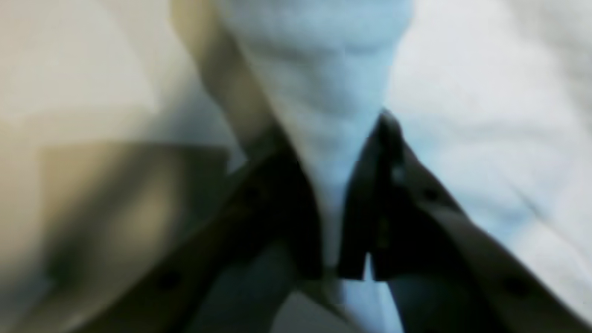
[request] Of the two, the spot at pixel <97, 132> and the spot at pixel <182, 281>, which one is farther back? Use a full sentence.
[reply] Between the spot at pixel <97, 132> and the spot at pixel <182, 281>, the more distant from the lens is the spot at pixel <97, 132>.
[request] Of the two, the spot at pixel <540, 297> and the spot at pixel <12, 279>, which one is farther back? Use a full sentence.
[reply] Between the spot at pixel <540, 297> and the spot at pixel <12, 279>, the more distant from the lens is the spot at pixel <12, 279>.
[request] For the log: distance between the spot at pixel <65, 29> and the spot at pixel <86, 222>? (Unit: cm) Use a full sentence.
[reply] distance from the spot at pixel <65, 29> to the spot at pixel <86, 222> is roughly 5 cm
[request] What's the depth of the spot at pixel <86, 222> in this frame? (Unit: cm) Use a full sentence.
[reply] By my estimate, the spot at pixel <86, 222> is 12 cm from the camera.
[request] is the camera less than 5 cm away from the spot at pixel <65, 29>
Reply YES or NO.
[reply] NO.
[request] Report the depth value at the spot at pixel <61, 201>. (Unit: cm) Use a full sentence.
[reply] Looking through the camera, the spot at pixel <61, 201> is about 12 cm away.
